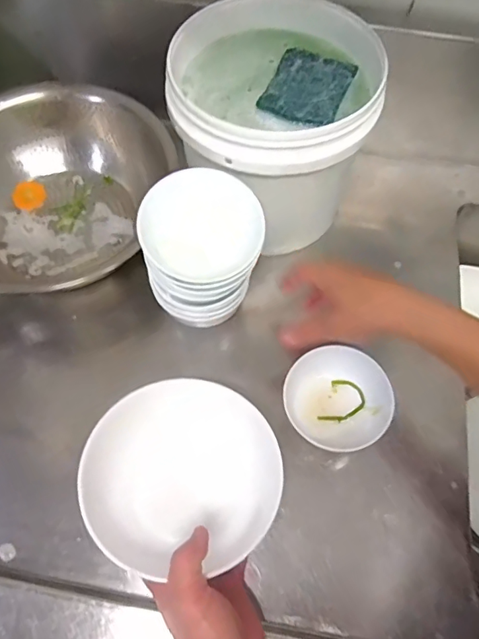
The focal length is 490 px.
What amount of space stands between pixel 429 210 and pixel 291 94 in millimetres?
310

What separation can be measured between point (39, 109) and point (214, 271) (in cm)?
35.2

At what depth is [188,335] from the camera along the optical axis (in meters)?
0.62

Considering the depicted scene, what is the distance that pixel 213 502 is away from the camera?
0.46m

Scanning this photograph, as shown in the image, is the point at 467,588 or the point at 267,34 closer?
the point at 467,588

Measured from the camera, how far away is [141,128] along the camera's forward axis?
589 mm

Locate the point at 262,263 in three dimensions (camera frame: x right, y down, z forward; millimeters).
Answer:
(29, -71, 614)

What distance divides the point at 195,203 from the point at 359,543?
1.184 feet

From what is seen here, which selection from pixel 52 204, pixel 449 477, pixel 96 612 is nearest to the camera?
pixel 96 612

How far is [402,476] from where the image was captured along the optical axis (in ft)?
1.63

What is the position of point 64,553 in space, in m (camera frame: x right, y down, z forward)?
(-0.169, 0.226, 0.470)

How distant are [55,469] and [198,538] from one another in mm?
208

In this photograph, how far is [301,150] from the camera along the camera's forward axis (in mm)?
440

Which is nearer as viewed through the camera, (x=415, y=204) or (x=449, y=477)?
(x=449, y=477)

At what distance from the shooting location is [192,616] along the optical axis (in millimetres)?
357

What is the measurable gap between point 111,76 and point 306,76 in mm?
452

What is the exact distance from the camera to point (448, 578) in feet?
1.50

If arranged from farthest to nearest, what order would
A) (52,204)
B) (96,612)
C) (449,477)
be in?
(52,204) → (449,477) → (96,612)

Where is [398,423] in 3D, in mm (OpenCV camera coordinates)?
(168, 110, 516)

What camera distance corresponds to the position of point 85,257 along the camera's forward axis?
23.63 inches

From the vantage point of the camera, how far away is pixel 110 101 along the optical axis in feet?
1.93

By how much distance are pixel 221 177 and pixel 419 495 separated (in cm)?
36.7

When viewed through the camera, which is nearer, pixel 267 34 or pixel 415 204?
pixel 267 34
